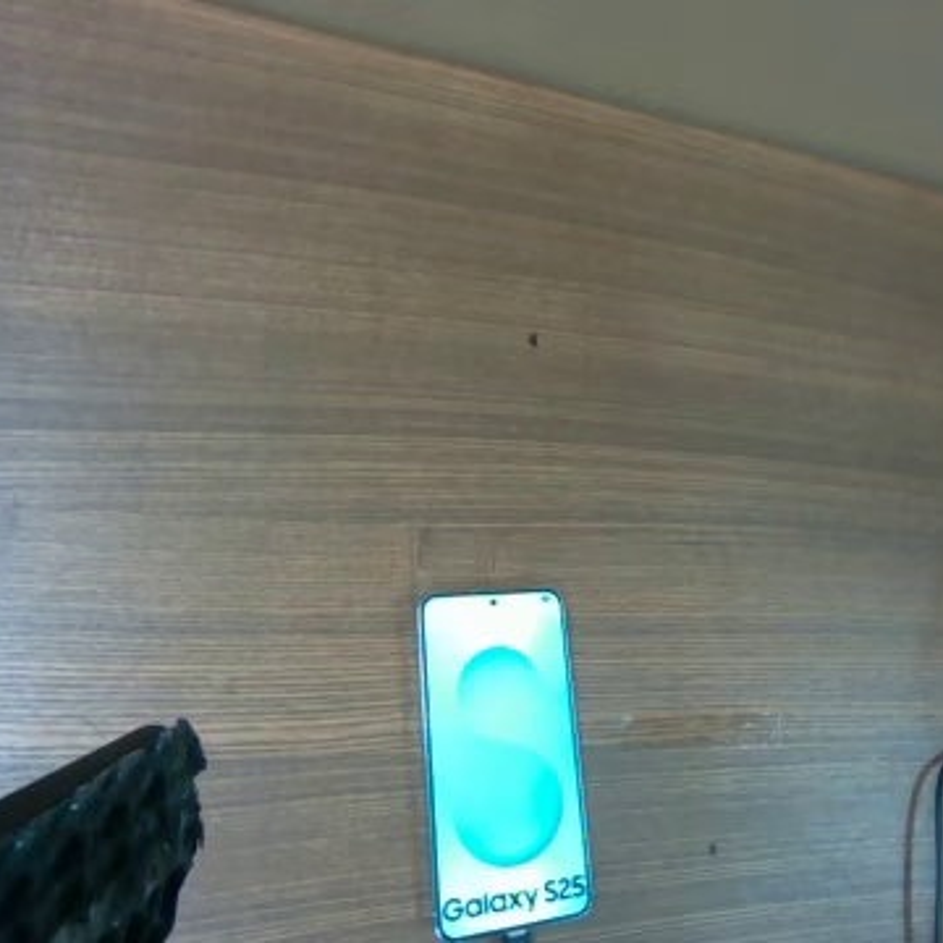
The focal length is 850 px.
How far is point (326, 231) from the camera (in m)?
0.433
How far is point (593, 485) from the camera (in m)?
0.445
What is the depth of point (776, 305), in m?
0.531
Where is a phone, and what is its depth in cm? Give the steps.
Position in the image: (499, 690)
Edges: (428, 768), (580, 758)
Size in the image = √((580 - 428)² + (768 - 758)²) = 152 px
True size ≈ 6.9 cm
Distance from the camera = focal length · true size / size in the image = 850 · 6.9 / 152 = 38.6 cm
